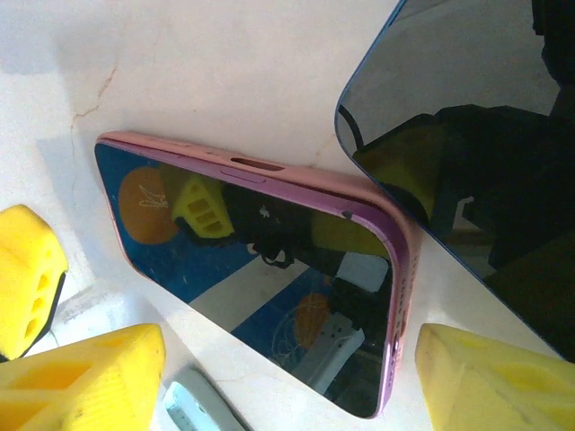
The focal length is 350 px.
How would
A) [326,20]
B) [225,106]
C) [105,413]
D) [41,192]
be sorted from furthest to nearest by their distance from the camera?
[41,192]
[225,106]
[326,20]
[105,413]

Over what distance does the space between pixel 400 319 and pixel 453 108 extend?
54 millimetres

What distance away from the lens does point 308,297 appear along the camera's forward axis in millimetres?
106

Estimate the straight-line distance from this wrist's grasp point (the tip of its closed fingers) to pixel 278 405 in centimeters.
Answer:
9.7

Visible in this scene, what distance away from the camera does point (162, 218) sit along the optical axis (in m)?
0.146

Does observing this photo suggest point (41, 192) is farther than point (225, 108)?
Yes

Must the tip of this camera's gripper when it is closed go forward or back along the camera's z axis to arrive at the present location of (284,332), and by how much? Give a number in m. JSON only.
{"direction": "forward", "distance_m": 0.027}

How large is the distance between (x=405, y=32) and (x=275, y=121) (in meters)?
0.048

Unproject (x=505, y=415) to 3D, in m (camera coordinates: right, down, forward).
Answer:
(0.037, 0.033, 0.058)

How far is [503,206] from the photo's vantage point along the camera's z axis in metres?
0.071

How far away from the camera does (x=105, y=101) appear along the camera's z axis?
165mm

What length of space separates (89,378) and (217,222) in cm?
6.5

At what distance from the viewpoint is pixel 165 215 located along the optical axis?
143 mm

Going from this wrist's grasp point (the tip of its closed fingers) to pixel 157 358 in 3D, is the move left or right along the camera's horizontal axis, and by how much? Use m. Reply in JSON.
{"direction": "left", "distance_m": 0.035}

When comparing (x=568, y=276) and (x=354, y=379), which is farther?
(x=354, y=379)

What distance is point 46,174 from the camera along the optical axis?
0.253 metres

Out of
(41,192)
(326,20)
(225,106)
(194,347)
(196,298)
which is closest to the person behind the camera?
(326,20)

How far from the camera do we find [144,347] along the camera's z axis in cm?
8.3

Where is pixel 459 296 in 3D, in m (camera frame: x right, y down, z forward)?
(0.046, 0.022, 0.093)

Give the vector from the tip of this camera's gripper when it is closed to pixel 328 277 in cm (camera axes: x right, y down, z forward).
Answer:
(1.0, -1.6, 0.4)

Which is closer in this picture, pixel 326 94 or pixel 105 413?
pixel 105 413

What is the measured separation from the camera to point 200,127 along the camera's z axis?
0.131 m

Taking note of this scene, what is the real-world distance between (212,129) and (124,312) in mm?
188

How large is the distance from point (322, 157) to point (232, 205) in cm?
3.2

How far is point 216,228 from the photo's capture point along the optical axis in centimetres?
12.3

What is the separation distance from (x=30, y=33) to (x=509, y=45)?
0.224 metres

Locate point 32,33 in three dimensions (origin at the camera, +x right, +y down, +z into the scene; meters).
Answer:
(-0.134, -0.096, 0.185)
